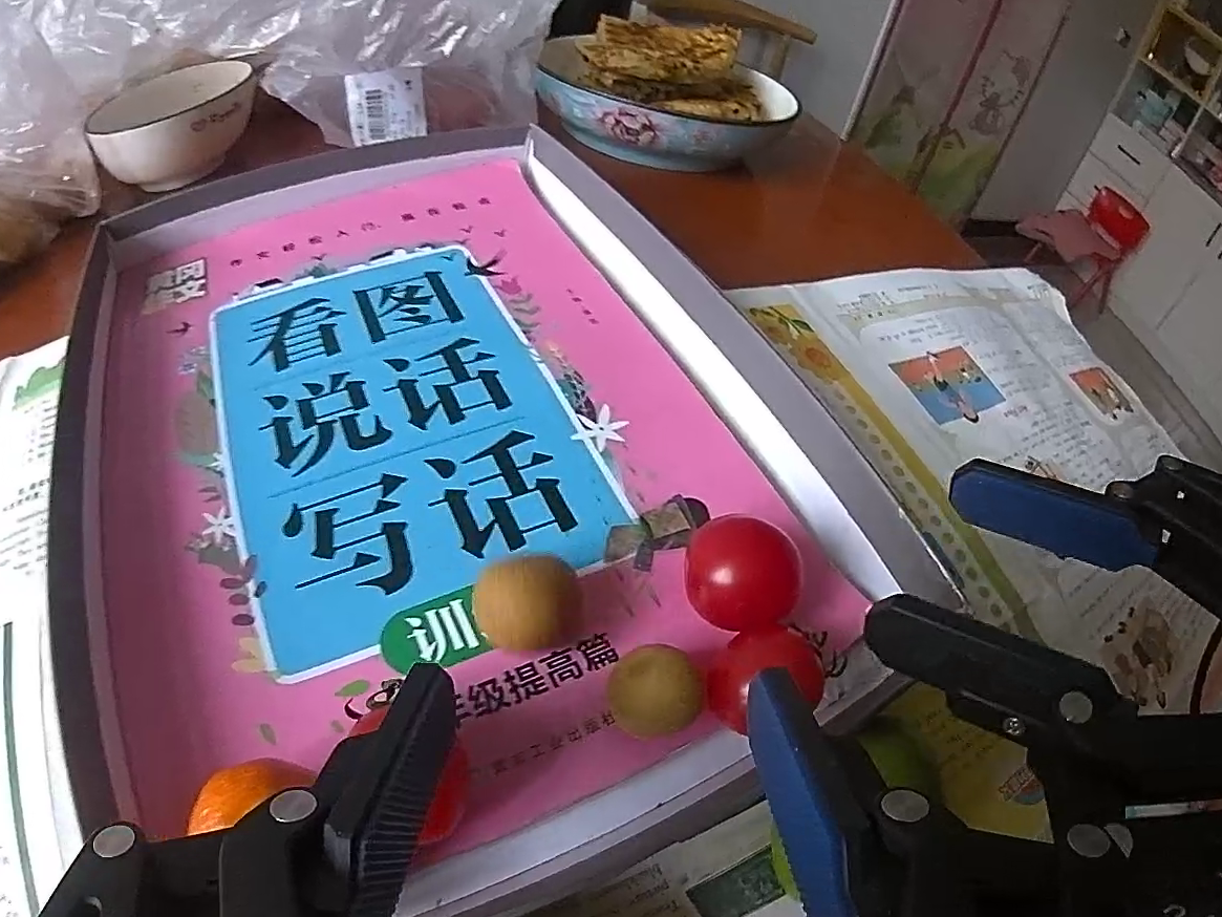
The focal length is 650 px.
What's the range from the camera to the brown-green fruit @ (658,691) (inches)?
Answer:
5.7 inches
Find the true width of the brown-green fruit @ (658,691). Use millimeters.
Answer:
23 millimeters
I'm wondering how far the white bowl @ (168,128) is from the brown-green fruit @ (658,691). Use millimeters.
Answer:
373 millimeters
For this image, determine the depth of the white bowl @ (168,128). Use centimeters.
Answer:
24.9 centimeters
